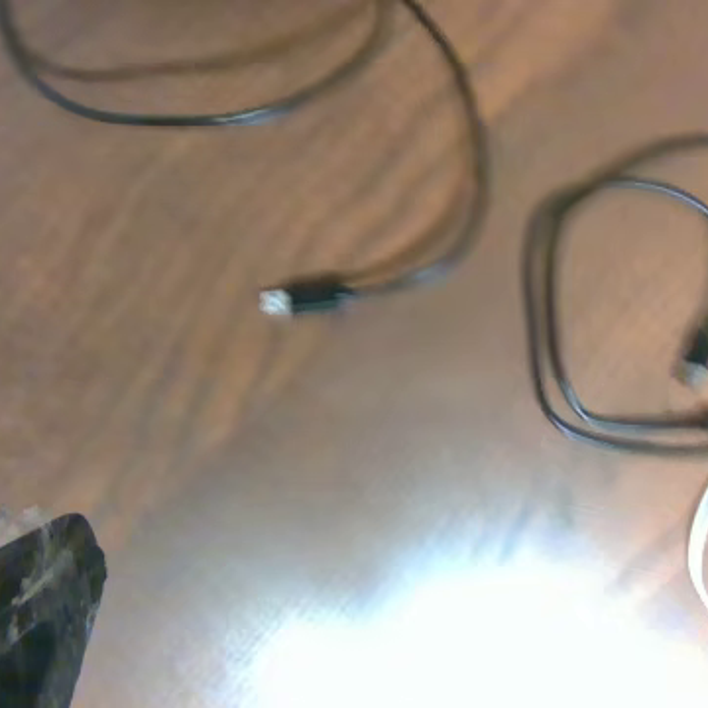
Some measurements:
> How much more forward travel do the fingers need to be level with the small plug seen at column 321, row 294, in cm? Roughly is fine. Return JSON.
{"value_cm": 25}
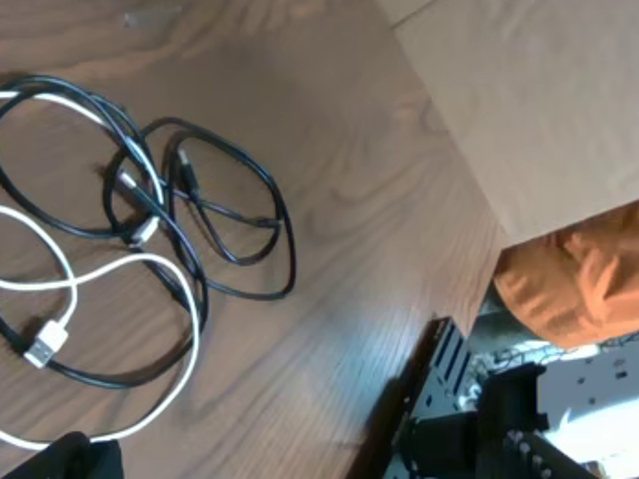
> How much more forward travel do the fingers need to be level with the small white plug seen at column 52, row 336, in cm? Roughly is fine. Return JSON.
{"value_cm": 21}
